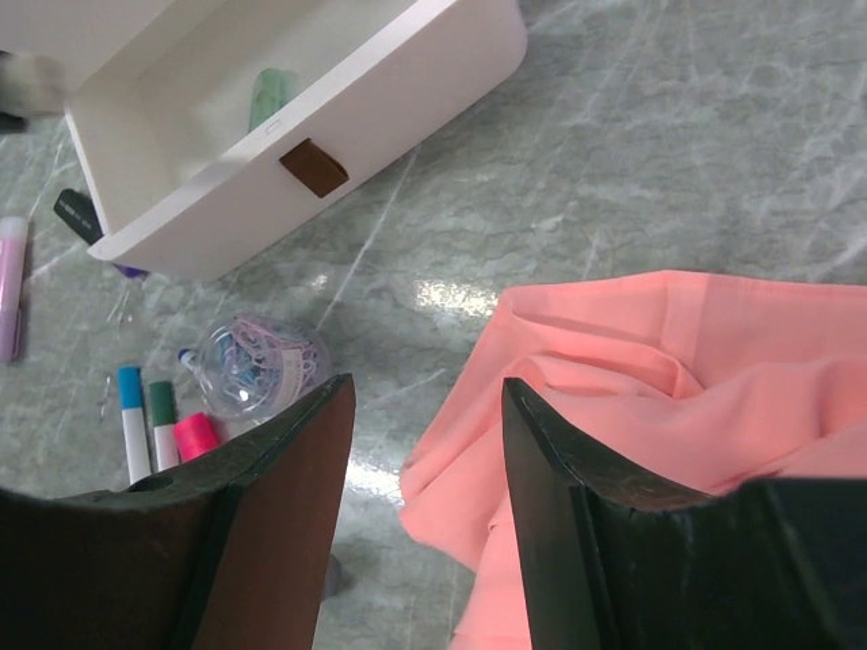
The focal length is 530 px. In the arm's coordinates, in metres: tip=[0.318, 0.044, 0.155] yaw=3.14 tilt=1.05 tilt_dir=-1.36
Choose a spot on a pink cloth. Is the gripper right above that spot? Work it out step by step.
Pink cloth: pixel (678, 393)
Where the gripper would land: (531, 390)
Error right in the picture ≈ 0.072 m
Error up in the picture ≈ -0.002 m
Picture right, in the arm's axes = (cos(yaw), sin(yaw)) = (cos(3.14), sin(3.14)) = (-1.000, 0.002)
Picture up, in the arm's axes = (-sin(yaw), cos(yaw)) = (-0.002, -1.000)
Move = error right × picture right + error up × picture up = 0.072 × (-1.000, 0.002) + (-0.002) × (-0.002, -1.000) = (-0.072, 0.002) m
New position = tip + move = (0.318, 0.044) + (-0.072, 0.002) = (0.246, 0.046) m
Distance to move = √((-0.072)² + 0.002²) = 0.072 m
Lined up (within 0.02 m)? 0.072 ≥ 0.02, so no
